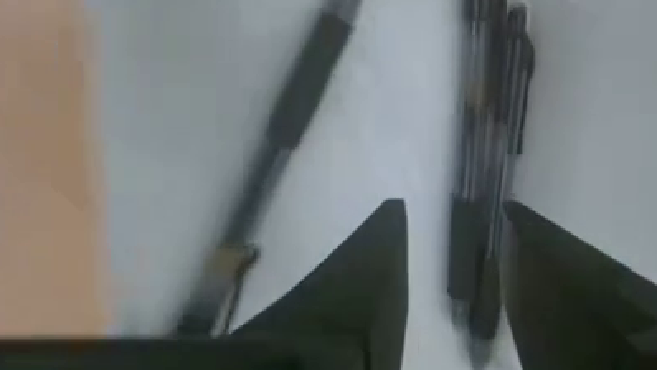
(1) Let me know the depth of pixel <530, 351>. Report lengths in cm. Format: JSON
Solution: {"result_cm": 8.4}
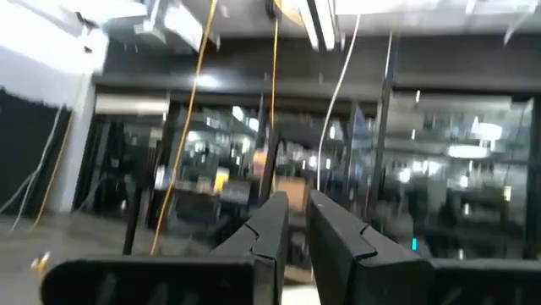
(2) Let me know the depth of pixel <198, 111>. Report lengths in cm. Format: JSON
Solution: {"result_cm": 415.4}
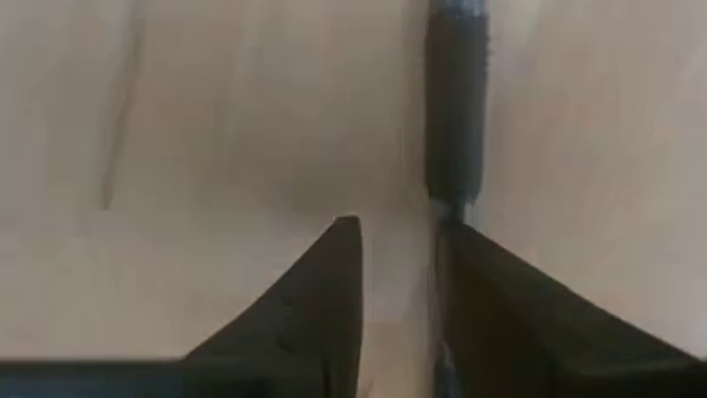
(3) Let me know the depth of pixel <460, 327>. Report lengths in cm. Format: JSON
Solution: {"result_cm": 9.2}
